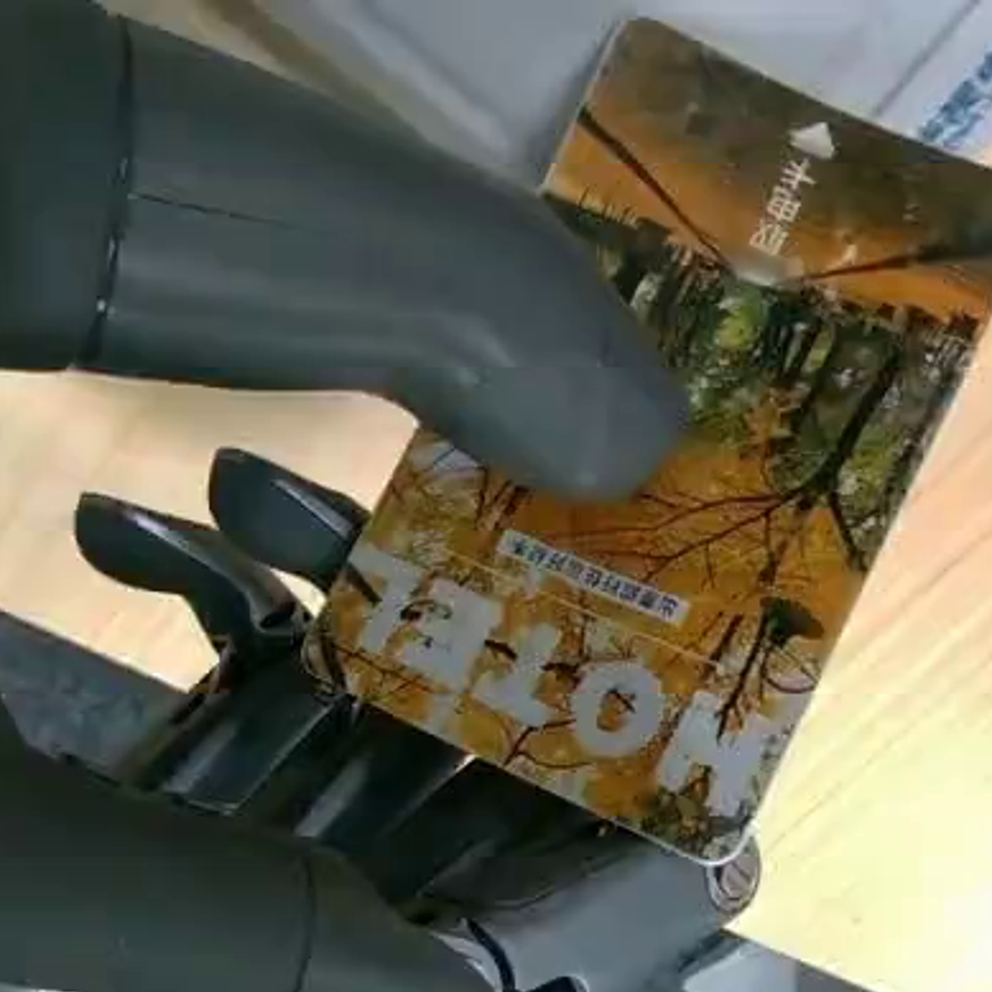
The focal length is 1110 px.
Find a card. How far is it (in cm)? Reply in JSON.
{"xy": [600, 638], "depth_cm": 12.5}
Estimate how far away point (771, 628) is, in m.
0.123
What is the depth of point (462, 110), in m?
0.157
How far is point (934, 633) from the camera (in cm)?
26.4
